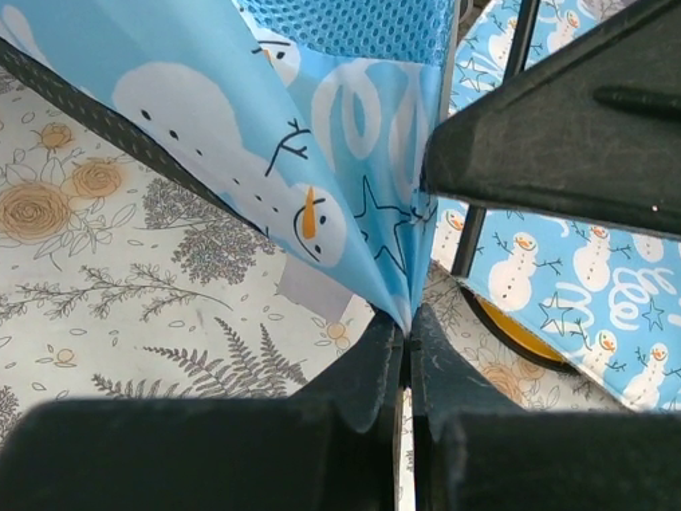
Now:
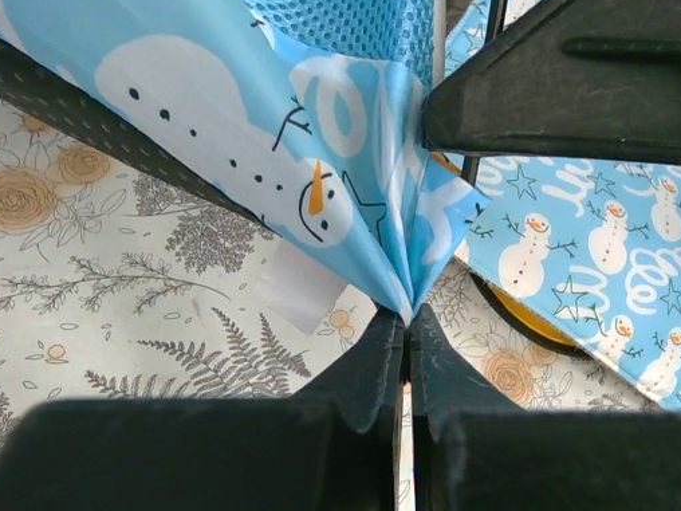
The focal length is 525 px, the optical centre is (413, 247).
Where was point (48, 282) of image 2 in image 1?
[60, 289]
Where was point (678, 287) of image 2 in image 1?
[659, 305]
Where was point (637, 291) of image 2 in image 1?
[620, 308]
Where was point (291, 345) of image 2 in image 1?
[290, 354]
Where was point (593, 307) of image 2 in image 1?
[578, 322]
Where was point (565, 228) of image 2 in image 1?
[551, 247]
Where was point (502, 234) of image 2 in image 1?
[491, 251]
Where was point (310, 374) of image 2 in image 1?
[308, 380]
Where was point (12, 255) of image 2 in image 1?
[26, 263]
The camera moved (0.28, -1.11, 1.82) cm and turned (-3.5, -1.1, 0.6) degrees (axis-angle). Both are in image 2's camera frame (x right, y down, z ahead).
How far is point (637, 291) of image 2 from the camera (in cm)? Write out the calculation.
Same point in image 1: (620, 308)
Lens distortion: small
Corrected for the turn = (620, 308) rotated by (3.5, 1.1, -0.6) degrees = (631, 274)
Disparity in y = 274 - 291 = -17 px
Pixels from centre = 274 - 247 = 27 px
Depth = (focal length * move down - pixels from centre * move ahead) / disparity = (525 * (-1.11) - 27 * 1.82) / (-17) = (-582.75 - 49.14) / (-17) = -631.89 / (-17) = 37.2 cm
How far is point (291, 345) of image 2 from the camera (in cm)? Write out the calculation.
Same point in image 1: (290, 354)
Lens distortion: small
Corrected for the turn = (290, 354) rotated by (3.5, 1.1, -0.6) degrees = (303, 322)
Disparity in y = 322 - 345 = -23 px
Pixels from centre = 322 - 247 = 75 px
Depth = (focal length * move down - pixels from centre * move ahead) / disparity = (525 * (-1.11) - 75 * 1.82) / (-23) = (-582.75 - 136.5) / (-23) = -719.25 / (-23) = 31.3 cm
